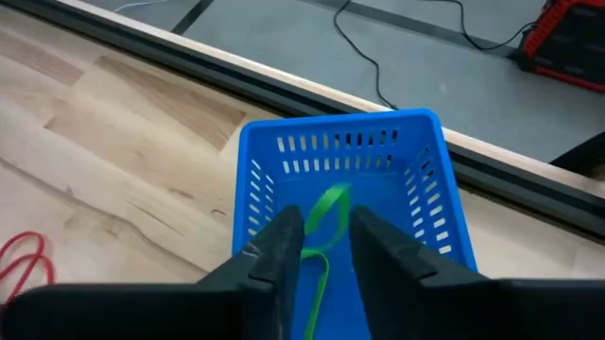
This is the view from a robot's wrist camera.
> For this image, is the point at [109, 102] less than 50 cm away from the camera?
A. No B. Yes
B
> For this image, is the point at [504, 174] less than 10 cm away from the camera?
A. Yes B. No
B
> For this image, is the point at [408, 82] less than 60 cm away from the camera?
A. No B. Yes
A
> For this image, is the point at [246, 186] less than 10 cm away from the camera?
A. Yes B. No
B
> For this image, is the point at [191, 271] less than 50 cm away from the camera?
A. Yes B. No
A
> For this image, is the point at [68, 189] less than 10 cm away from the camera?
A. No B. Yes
A
